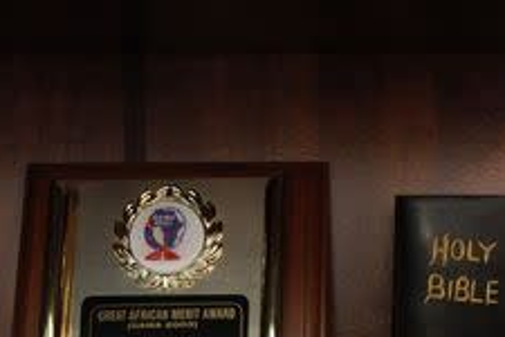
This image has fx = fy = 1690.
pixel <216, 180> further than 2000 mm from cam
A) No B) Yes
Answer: A) No
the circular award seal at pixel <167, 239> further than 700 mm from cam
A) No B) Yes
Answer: B) Yes
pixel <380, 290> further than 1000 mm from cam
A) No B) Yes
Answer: B) Yes
